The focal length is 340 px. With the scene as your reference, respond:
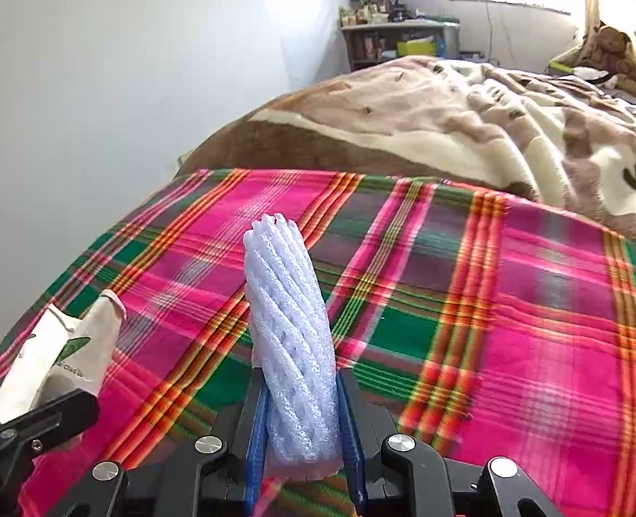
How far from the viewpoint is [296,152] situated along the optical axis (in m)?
0.524

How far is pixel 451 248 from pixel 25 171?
120.8 centimetres

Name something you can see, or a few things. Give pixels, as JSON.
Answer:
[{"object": "white foam net sleeve", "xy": [292, 332]}]

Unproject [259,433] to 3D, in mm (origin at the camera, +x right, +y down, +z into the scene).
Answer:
(-15, 45, 78)

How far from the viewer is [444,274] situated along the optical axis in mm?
221

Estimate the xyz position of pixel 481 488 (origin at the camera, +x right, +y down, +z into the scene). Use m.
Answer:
(0.039, 0.051, 0.058)

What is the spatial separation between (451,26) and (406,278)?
2.253 m

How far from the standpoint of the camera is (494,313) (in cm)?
18.8

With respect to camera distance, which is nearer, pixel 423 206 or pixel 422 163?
pixel 423 206

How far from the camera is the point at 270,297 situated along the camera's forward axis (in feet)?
0.415

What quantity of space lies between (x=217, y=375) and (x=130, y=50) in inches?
51.55

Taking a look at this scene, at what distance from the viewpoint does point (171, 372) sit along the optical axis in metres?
0.194

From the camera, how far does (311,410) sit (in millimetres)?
93

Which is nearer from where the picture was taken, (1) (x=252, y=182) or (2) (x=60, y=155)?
(1) (x=252, y=182)

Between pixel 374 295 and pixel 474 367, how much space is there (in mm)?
80

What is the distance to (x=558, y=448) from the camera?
0.381 ft

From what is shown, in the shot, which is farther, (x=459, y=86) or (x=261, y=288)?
(x=459, y=86)

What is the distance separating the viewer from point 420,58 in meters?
1.253
